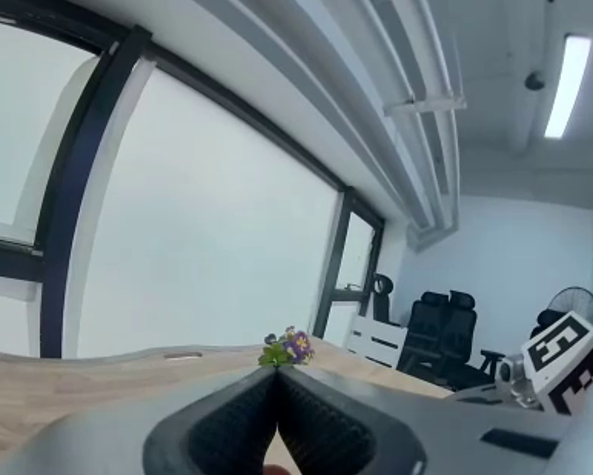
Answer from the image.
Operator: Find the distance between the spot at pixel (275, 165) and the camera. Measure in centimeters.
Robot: I'd estimate 131 cm.
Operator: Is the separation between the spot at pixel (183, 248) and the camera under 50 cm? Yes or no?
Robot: No.
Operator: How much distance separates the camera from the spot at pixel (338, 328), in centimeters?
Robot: Depth: 212 cm.
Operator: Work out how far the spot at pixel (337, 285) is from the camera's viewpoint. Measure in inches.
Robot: About 78 in from the camera.
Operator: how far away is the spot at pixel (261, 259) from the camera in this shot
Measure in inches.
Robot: 51 in, roughly.
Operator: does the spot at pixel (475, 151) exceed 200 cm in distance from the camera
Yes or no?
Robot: Yes.
